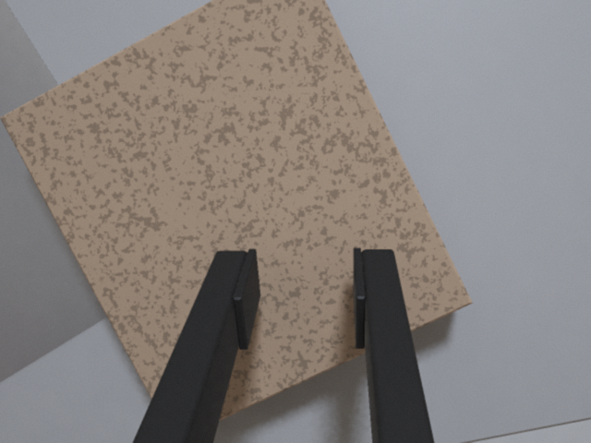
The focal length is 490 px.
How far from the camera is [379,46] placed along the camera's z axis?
0.167 metres

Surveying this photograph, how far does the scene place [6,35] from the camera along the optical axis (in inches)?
7.21

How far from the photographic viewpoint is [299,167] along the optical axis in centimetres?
15.3

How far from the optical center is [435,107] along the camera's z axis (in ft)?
0.545

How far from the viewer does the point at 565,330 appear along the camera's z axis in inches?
6.59

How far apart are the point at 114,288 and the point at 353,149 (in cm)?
9.0

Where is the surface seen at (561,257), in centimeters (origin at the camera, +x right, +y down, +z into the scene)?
(9.4, 1.3, 16.5)

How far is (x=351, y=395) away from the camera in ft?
0.589

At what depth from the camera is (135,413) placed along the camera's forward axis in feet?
0.626

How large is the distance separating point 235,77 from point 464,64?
78 mm

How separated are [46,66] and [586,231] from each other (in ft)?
0.659

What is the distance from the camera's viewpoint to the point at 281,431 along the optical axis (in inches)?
7.25

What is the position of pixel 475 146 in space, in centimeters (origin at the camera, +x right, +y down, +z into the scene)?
(6.3, -2.6, 16.6)

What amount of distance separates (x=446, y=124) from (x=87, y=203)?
0.403 feet

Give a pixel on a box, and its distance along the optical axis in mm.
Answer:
(234, 174), 156 mm
